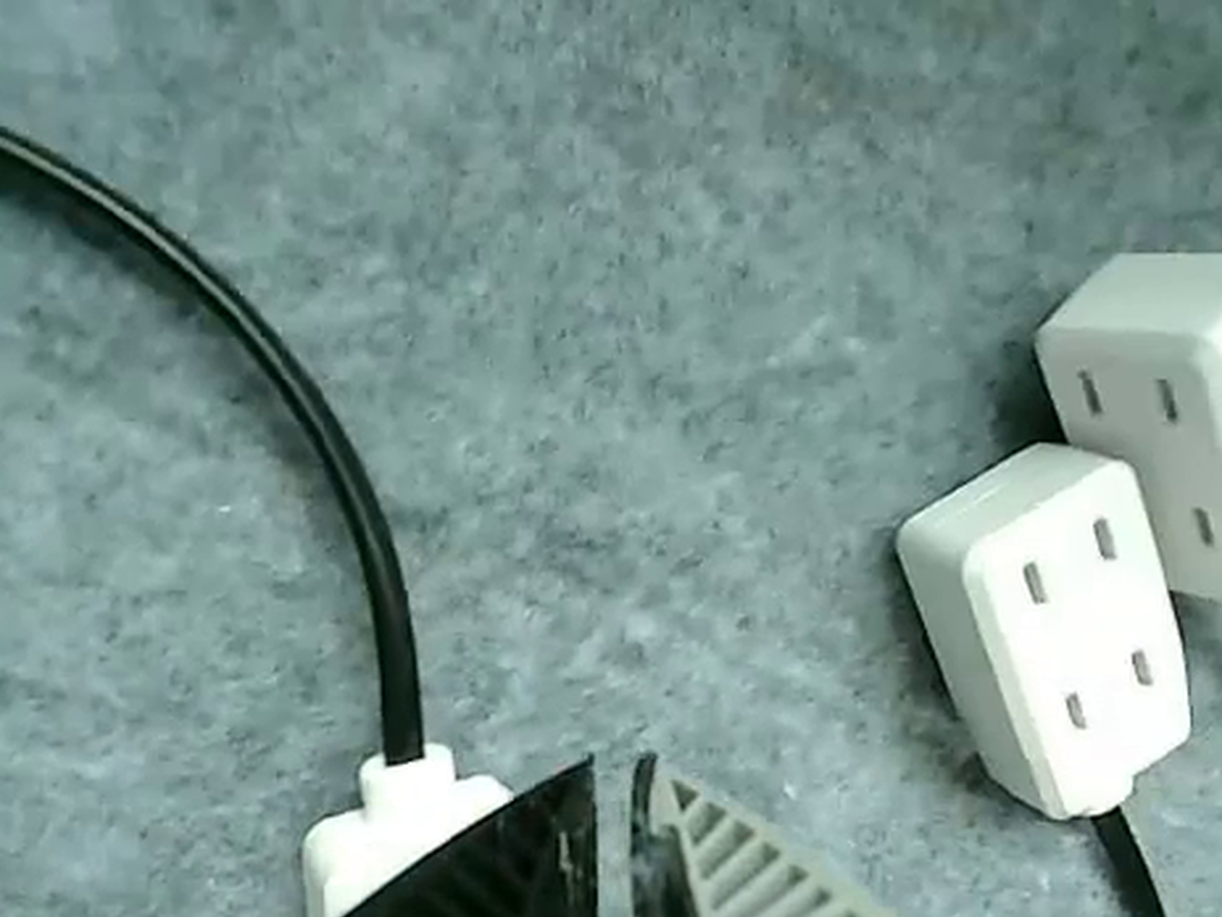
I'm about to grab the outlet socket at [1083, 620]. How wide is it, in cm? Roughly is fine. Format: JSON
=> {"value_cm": 3}
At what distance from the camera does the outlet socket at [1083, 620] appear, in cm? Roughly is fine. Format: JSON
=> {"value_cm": 17}
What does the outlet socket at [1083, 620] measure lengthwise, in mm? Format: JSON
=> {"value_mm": 53}
